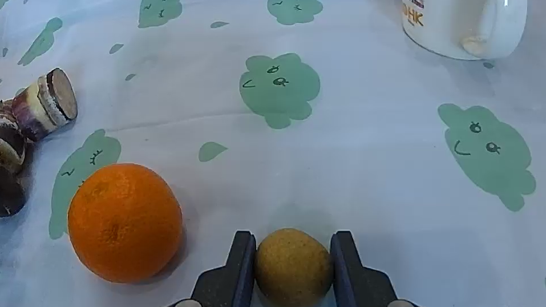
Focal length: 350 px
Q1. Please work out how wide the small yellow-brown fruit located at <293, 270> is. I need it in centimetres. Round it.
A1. 3cm.

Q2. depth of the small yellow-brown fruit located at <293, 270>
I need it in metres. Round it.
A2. 0.10m.

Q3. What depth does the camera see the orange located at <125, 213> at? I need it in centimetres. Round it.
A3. 11cm.

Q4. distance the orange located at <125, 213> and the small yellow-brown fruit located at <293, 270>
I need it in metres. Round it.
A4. 0.06m.

